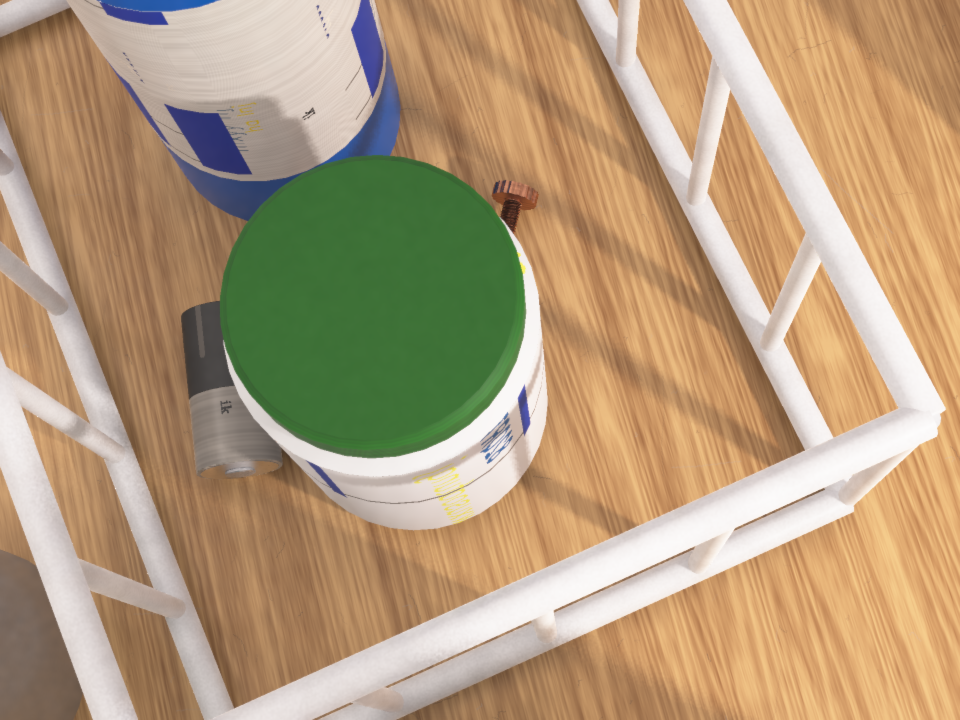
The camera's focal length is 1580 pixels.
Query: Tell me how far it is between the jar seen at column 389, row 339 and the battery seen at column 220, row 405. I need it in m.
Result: 0.112 m
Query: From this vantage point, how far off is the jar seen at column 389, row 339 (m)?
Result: 0.374 m
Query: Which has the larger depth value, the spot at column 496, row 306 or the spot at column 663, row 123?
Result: the spot at column 663, row 123
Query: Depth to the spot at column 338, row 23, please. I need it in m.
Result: 0.413 m
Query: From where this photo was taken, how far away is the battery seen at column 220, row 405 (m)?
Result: 0.469 m
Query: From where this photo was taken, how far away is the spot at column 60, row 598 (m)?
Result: 0.359 m
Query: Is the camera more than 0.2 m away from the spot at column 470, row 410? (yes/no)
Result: yes
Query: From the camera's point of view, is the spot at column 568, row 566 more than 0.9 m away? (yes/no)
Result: no
